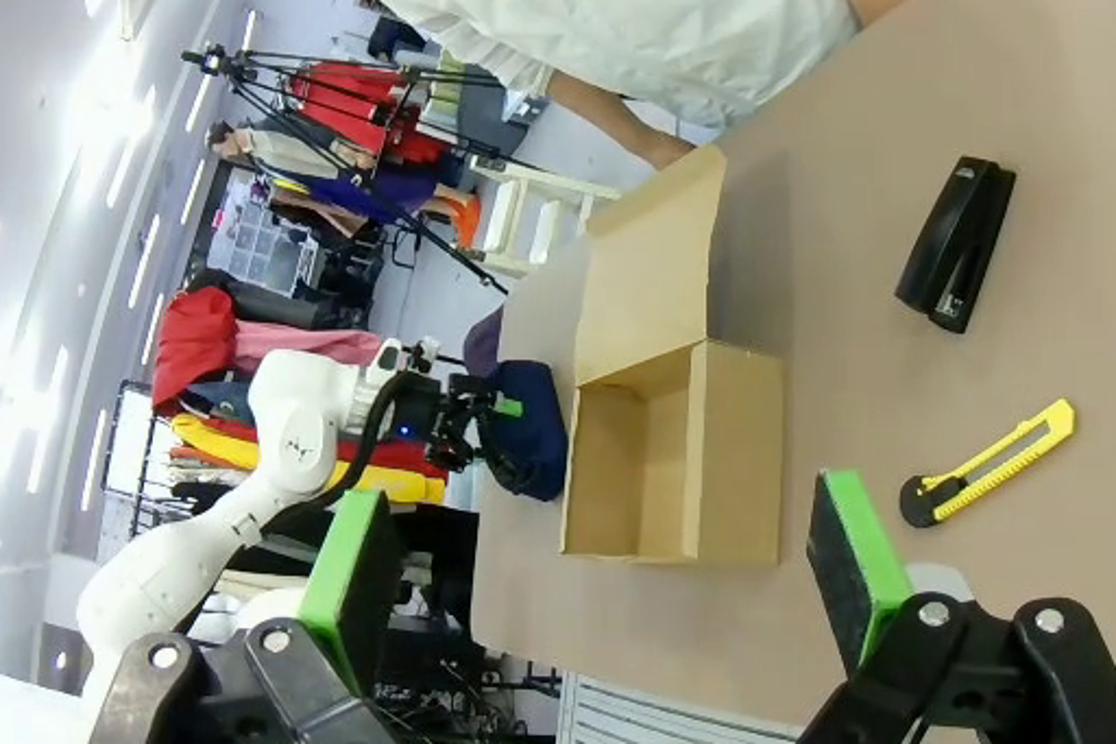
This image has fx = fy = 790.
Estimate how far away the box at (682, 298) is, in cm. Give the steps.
Real size ≈ 40.5 cm
Edges: (668, 561), (691, 153)
Size in the image = √((691 − 668)² + (561 − 153)²) = 409 px
Depth = focal length × real size / size in the image = 790 × 40.5 / 409 = 78.2 cm
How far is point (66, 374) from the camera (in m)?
4.85
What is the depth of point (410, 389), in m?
0.98
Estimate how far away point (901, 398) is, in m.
0.55
